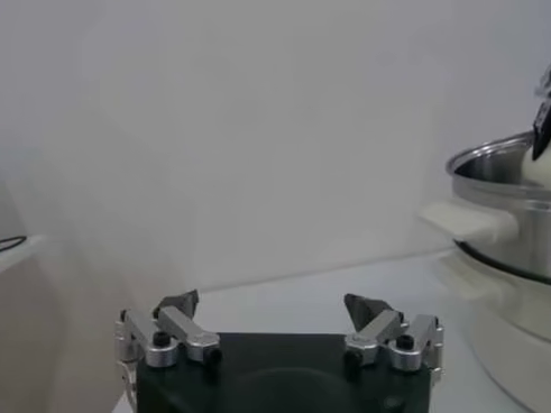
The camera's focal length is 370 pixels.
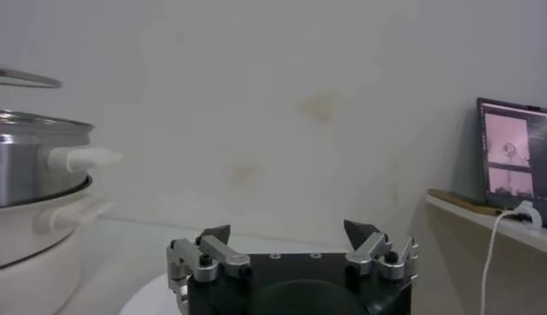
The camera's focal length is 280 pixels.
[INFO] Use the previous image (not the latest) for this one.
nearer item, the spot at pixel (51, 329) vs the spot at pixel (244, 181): spot at pixel (244, 181)
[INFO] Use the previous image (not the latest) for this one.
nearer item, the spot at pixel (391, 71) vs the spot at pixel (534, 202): spot at pixel (534, 202)
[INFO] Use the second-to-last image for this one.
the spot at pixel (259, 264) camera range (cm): 72.4
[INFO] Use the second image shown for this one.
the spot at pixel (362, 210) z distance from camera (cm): 58.3
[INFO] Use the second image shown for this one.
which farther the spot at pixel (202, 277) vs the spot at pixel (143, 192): spot at pixel (143, 192)
